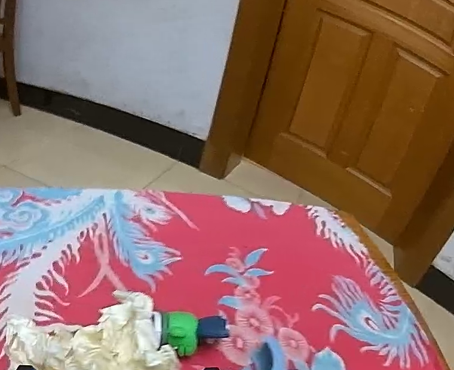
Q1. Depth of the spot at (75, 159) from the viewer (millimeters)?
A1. approx. 1338 mm

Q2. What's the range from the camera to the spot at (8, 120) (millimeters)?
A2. approx. 1500 mm

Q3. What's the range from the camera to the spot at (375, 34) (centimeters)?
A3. approx. 127.4 cm

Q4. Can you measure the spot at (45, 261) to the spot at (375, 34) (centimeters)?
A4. approx. 144.4 cm

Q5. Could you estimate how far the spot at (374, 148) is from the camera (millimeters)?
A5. approx. 1440 mm

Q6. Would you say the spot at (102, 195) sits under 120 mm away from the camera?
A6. nope

